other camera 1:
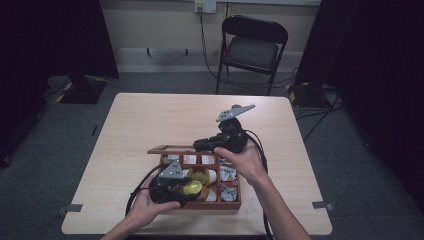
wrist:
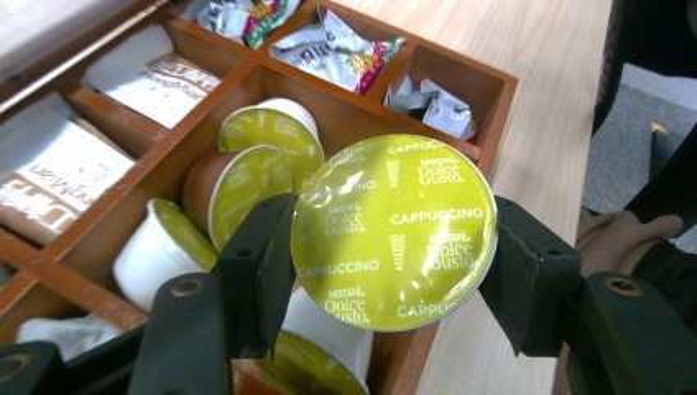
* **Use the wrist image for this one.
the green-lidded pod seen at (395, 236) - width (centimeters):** 4.9
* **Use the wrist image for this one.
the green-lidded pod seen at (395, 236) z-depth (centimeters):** 7.9
